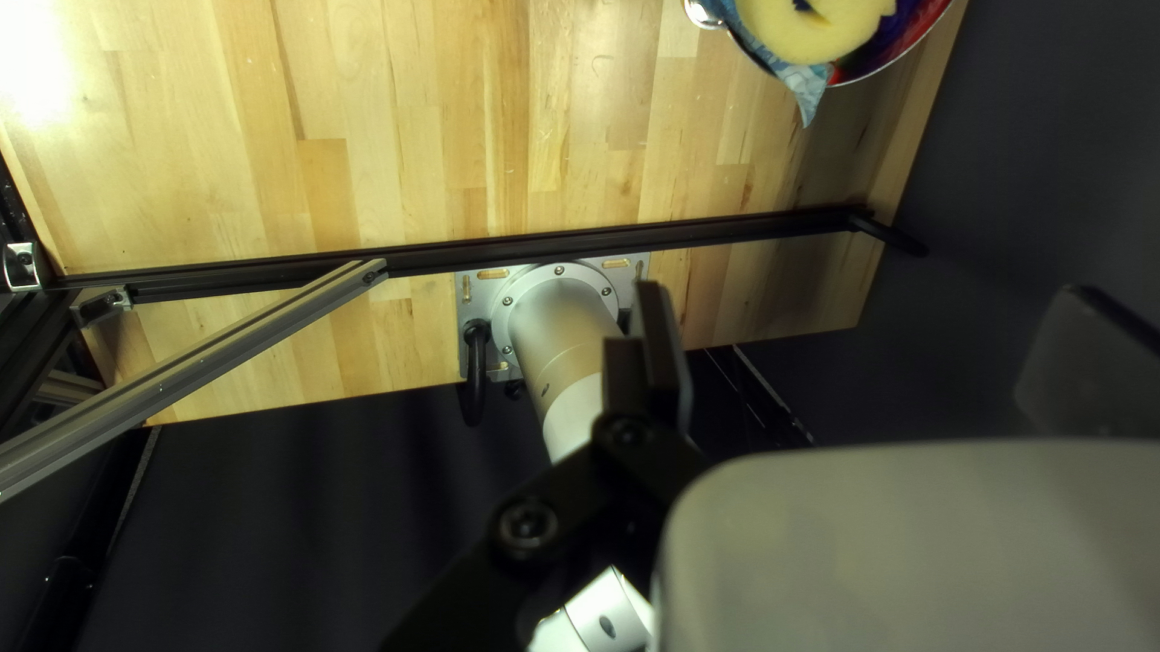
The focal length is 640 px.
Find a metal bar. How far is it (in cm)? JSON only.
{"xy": [187, 281], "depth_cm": 49.9}
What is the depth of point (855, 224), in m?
0.642
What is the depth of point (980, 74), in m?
0.581
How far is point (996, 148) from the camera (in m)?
0.579
